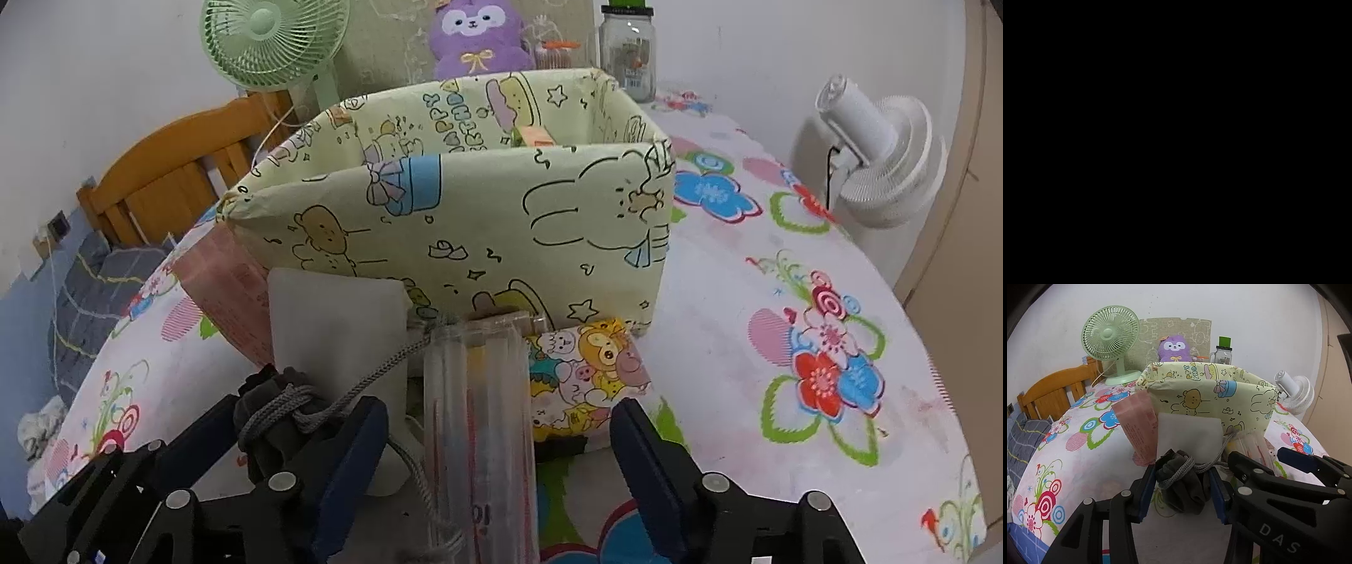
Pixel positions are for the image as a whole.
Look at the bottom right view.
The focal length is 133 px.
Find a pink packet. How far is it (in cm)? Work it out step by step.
Location: (1138, 426)
Opposite edges: (1126, 436), (1158, 421)
Apparent size = sqrt((1158 - 1126)^2 + (436 - 421)^2) = 35 px
True size ≈ 3.7 cm
Depth = focal length * true size / apparent size = 133 * 3.7 / 35 = 14.1 cm
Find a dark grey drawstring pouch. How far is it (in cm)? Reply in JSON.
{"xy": [1181, 486], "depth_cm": 10.4}
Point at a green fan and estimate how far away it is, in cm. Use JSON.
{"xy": [1110, 338], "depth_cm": 30.3}
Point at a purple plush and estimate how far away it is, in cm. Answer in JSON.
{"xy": [1174, 348], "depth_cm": 46.6}
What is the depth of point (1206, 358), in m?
0.493
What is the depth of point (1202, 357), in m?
0.502
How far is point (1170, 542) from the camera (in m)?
0.095
